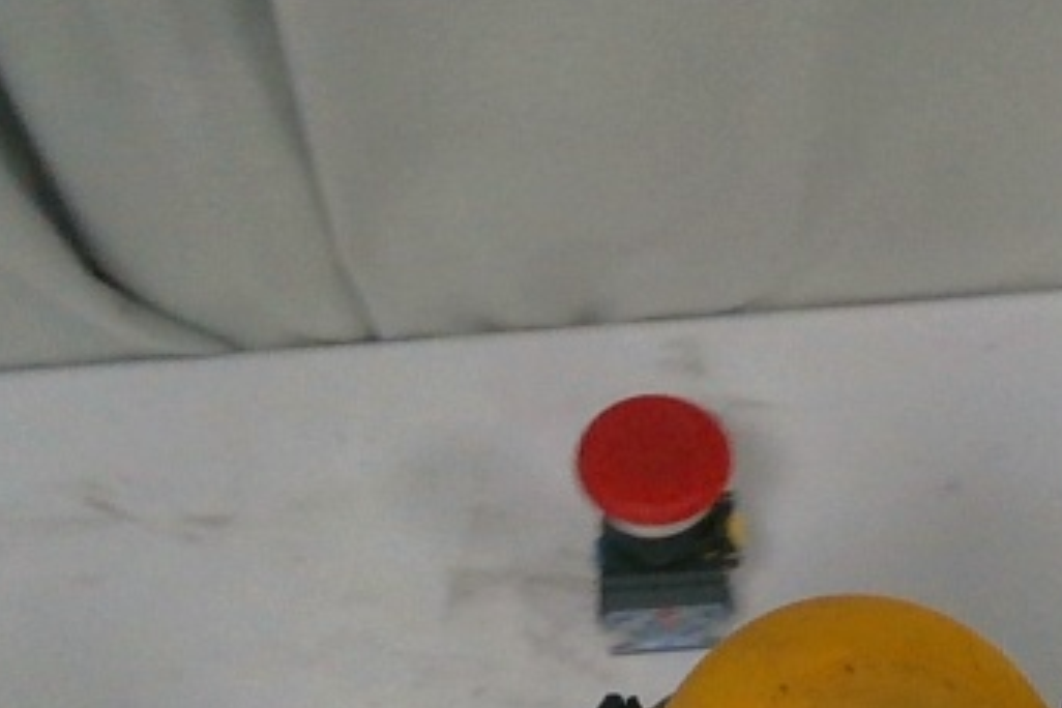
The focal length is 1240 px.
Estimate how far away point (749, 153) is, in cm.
34.4
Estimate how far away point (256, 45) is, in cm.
29.7
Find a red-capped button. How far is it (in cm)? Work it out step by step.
Location: (653, 461)
Endpoints: (603, 513), (706, 409)
Apparent size = √((706 − 603)² + (513 − 409)²) = 146 px
Physical size ≈ 3.6 cm
Distance from the camera = focal length × physical size ÷ apparent size = 1240 × 3.6 ÷ 146 = 30.6 cm
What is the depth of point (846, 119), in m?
0.336
